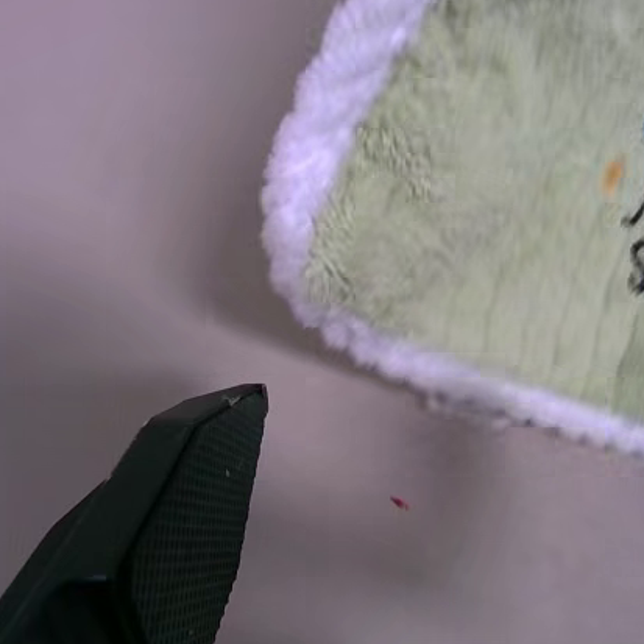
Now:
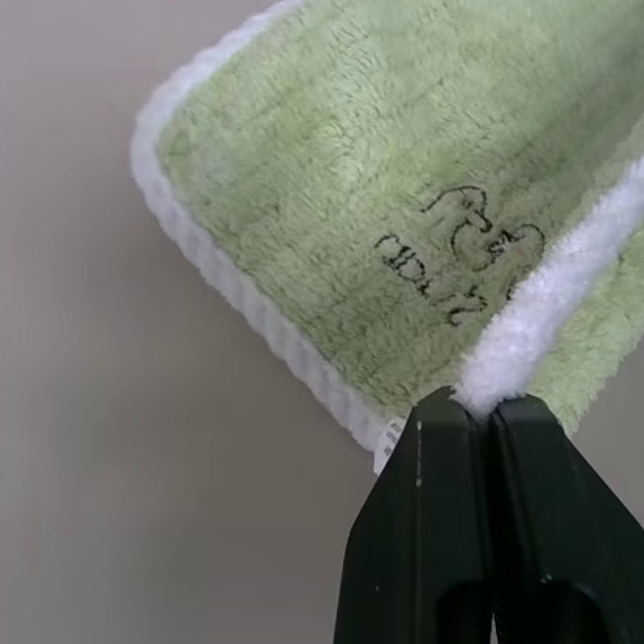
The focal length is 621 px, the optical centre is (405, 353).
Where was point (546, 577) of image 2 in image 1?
on the gripper
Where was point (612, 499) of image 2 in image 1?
on the gripper
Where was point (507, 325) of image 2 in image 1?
moved
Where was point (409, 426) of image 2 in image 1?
on the gripper
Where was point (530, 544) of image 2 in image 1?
on the gripper
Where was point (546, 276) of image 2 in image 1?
moved
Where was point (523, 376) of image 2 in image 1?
moved
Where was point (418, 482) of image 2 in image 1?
on the gripper
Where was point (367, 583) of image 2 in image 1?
on the gripper
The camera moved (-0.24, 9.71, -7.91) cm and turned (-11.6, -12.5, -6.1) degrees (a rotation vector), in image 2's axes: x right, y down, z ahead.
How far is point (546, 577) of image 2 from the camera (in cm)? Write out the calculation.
In image 1: it moves with the camera, so can't triangulate
Estimated depth ≈ 5.9 cm
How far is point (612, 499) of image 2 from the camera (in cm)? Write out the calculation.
In image 1: it moves with the camera, so can't triangulate
Estimated depth ≈ 6.8 cm
